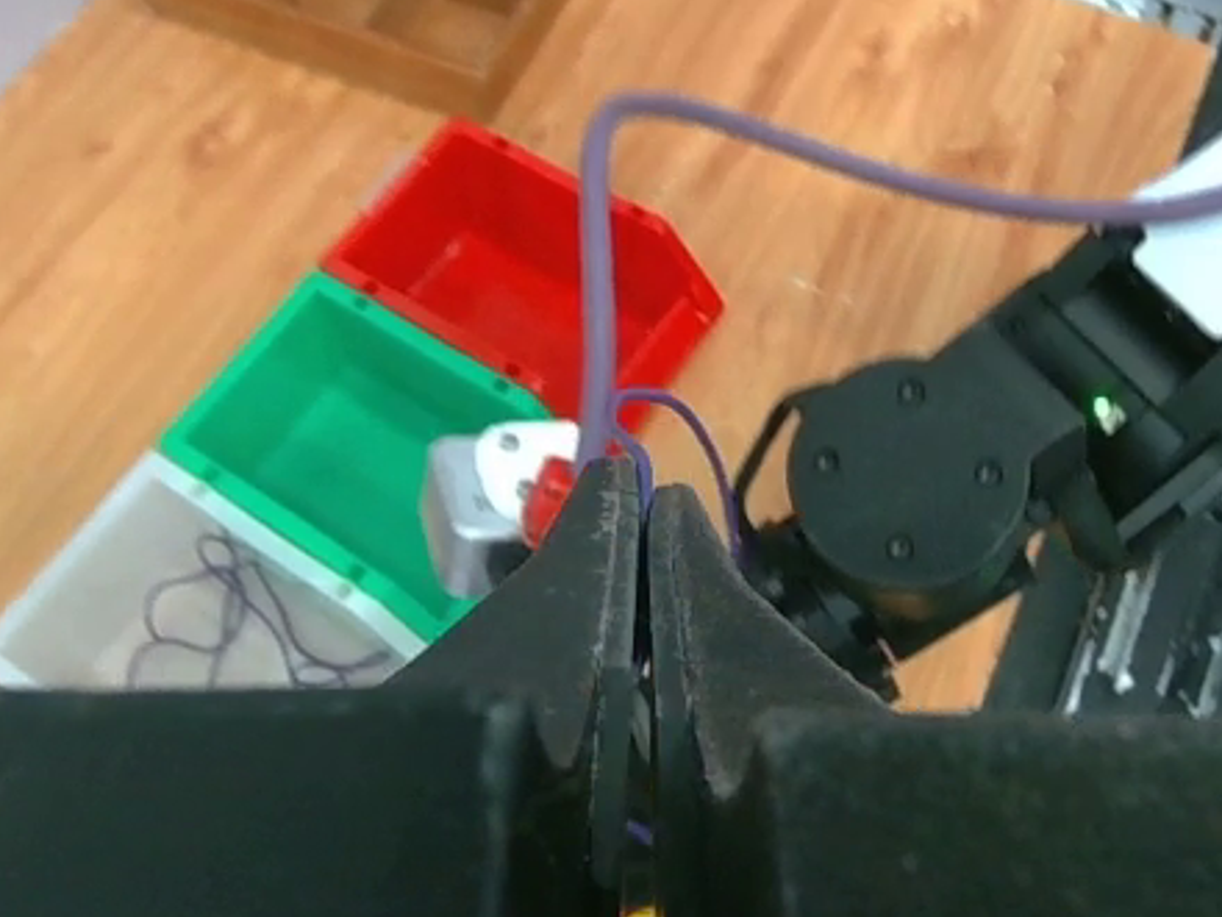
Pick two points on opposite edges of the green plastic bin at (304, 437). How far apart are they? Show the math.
Real size ≈ 12.0 cm
Edge pixels: (298, 547), (442, 342)
Size in the image = √((442 - 298)² + (547 - 342)²) = 251 px
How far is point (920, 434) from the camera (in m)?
0.29
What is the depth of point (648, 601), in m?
0.10
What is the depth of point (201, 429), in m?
0.58
